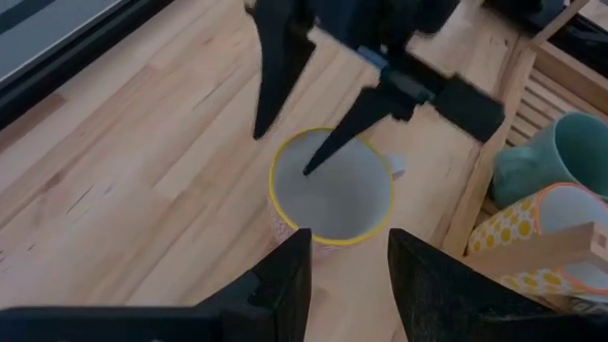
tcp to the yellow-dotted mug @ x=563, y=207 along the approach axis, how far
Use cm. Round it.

Estimated 16 centimetres.

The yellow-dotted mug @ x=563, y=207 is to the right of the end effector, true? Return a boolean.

True

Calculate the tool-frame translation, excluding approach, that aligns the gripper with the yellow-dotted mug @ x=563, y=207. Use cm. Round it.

Shift 18 centimetres right and 5 centimetres down.

